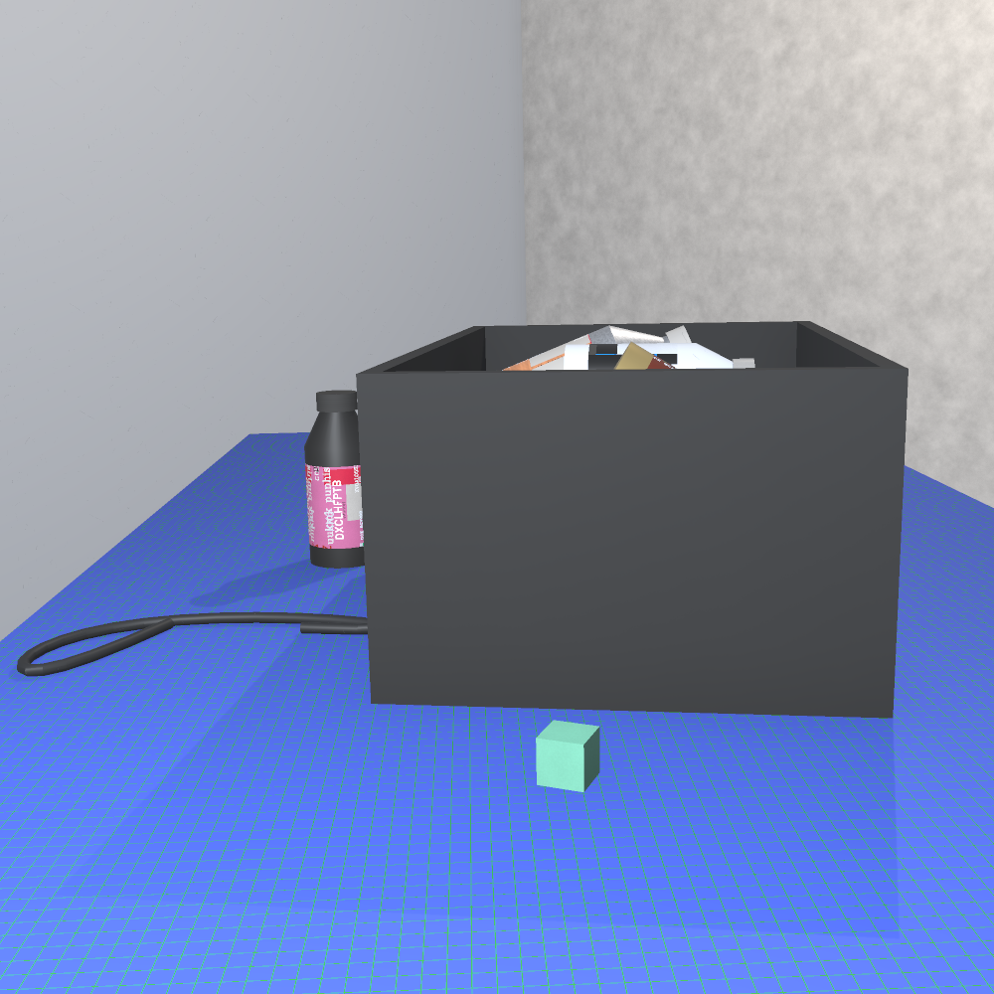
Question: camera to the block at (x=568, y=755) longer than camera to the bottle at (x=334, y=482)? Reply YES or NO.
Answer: NO

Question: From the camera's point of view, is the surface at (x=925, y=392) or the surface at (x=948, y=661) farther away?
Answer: the surface at (x=925, y=392)

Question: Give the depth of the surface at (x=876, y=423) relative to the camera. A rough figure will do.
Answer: approx. 56 centimeters

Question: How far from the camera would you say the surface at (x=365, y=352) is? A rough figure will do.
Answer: approx. 367 centimeters

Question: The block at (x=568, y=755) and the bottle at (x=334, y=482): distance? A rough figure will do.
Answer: approx. 41 centimeters

